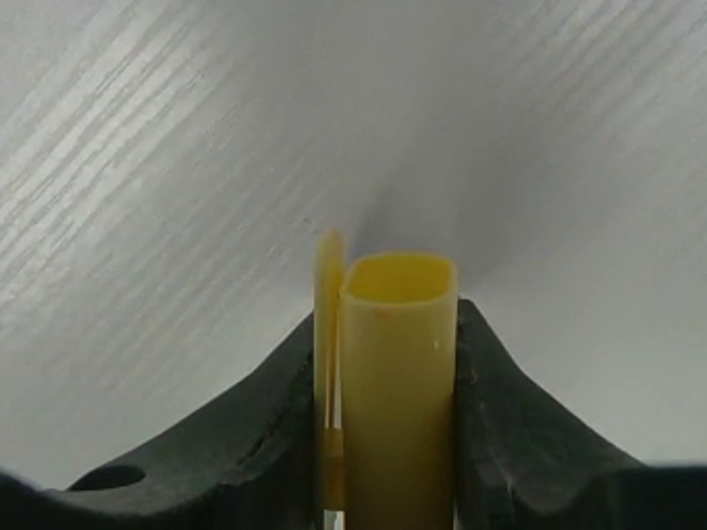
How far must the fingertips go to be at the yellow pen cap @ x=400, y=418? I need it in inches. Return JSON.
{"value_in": 1.7}
